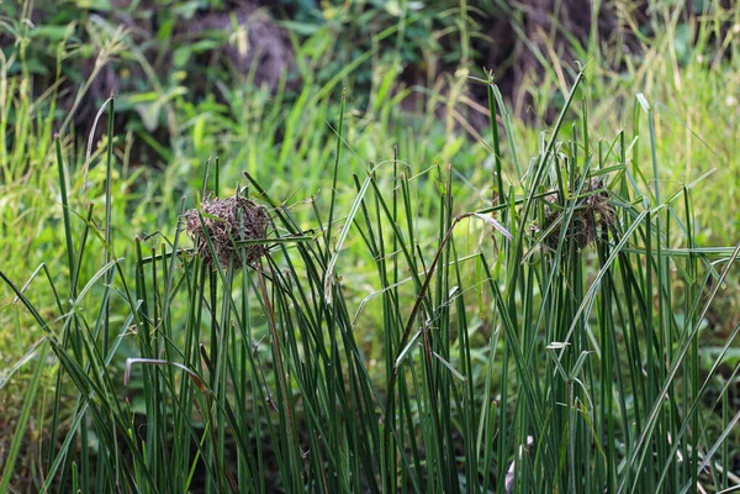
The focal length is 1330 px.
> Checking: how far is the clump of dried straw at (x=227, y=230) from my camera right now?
1.70 metres.
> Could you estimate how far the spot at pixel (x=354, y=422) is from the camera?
1.86 metres.
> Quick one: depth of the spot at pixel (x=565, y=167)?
1.84 metres.
